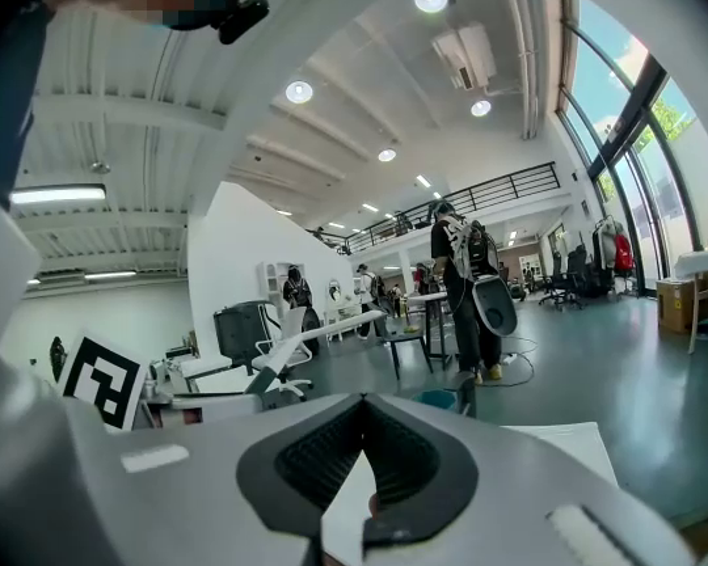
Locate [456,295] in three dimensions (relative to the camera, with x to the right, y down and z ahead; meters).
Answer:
(0.780, 0.089, 1.379)

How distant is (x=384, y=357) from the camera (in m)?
2.539

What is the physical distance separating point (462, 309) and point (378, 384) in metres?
1.041

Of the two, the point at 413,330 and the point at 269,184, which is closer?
the point at 413,330

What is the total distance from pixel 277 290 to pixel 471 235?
3381 mm

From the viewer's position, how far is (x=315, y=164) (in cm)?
606.6

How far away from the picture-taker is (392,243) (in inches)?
245.56

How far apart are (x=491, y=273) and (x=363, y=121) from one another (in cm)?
575.2

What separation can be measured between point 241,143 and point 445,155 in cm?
592.0

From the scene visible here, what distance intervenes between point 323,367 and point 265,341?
905 mm

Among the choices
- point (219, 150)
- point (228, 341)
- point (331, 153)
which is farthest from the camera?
point (331, 153)

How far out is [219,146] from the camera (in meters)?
1.342

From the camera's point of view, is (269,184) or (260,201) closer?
(260,201)

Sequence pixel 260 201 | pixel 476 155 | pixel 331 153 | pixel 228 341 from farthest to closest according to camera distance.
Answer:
pixel 331 153 → pixel 476 155 → pixel 260 201 → pixel 228 341

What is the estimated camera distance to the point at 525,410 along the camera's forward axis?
0.801 m

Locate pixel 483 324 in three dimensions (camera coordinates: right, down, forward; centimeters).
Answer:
(100.3, 31.3, 133.2)

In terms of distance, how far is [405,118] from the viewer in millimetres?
4633

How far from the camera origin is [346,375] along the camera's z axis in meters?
2.111

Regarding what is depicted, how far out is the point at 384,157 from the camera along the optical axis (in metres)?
4.986

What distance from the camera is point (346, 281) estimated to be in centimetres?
562.2

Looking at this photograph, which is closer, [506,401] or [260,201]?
[506,401]

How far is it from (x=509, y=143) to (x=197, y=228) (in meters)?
7.218

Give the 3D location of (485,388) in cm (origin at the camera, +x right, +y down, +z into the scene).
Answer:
(98.9, 78.9, 118.4)
